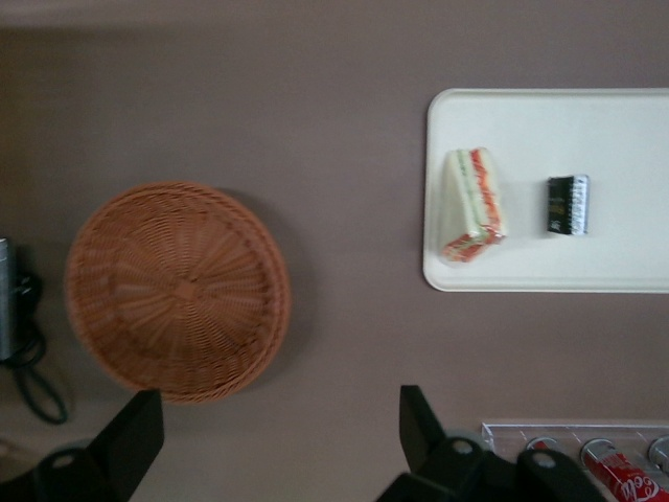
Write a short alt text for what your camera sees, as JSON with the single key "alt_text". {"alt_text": "Overhead view of a round wicker basket, a white tray with a sandwich and a small dark package, and red cans in a clear container."}
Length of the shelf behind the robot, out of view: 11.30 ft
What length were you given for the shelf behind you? 11.30 ft
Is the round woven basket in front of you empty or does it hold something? It is empty
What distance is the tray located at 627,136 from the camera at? The depth is 20.9 inches.
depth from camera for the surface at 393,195 Around 21.7 inches.
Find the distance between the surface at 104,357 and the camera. 21.2 inches, roughly.
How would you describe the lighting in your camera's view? The lighting is rather dim, with soft shadows beside the objects.
